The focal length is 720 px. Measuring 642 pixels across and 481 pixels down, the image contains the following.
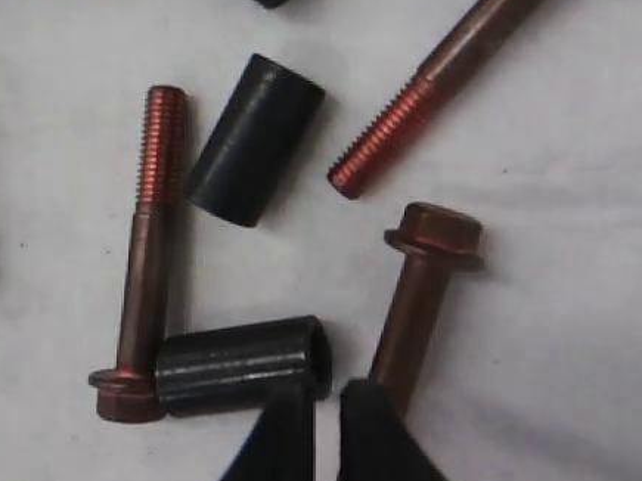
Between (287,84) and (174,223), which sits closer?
(287,84)

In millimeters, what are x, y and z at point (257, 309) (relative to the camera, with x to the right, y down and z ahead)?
(-15, 16, 167)

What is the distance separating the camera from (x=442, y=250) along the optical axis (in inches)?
5.60

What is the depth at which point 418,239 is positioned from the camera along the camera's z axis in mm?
142

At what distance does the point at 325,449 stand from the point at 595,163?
0.09 m

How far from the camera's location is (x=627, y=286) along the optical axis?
14.7 cm

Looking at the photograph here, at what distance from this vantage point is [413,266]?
5.71 inches

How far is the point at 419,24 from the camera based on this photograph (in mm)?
156

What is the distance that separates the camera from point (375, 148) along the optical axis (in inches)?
5.91

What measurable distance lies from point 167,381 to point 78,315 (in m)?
0.04

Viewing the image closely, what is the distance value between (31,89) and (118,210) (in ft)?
0.13

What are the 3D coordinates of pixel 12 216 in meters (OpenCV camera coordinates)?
(-0.077, -0.006, 0.183)

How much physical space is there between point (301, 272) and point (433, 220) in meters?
0.04

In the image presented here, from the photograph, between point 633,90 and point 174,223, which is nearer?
point 633,90

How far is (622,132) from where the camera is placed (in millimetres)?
147

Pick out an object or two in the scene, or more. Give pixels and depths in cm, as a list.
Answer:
- black sleeve [239,366]: 15.0 cm
- bolt [421,309]: 14.6 cm

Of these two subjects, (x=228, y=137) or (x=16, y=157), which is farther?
(x=16, y=157)

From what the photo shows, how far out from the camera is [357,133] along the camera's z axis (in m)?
0.16
